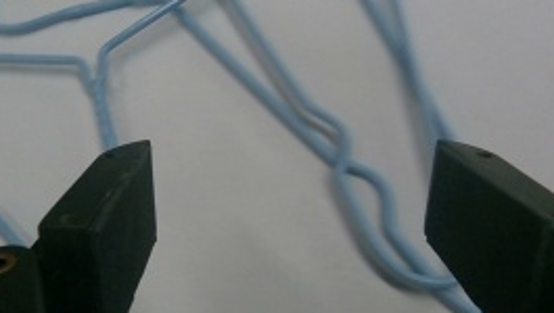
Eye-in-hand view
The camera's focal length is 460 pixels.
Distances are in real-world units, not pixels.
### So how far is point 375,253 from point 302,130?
approximately 6.0 cm

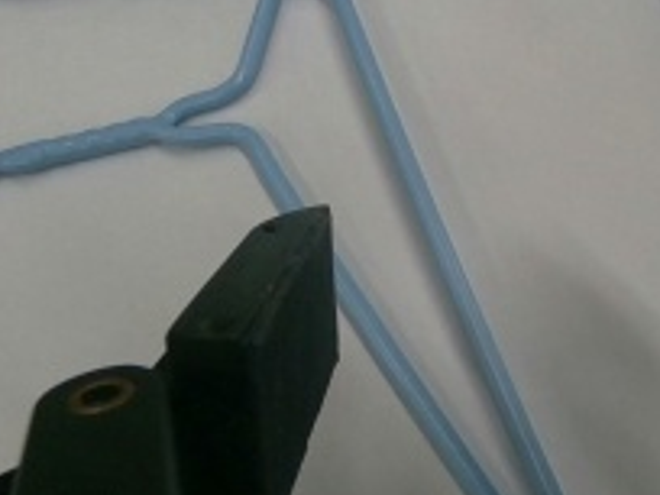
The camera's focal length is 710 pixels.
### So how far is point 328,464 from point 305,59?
approximately 8.6 cm

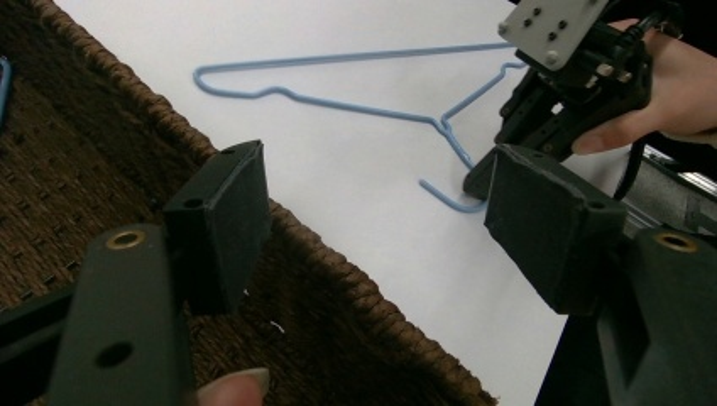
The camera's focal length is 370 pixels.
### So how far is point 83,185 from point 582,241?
approximately 27.2 cm

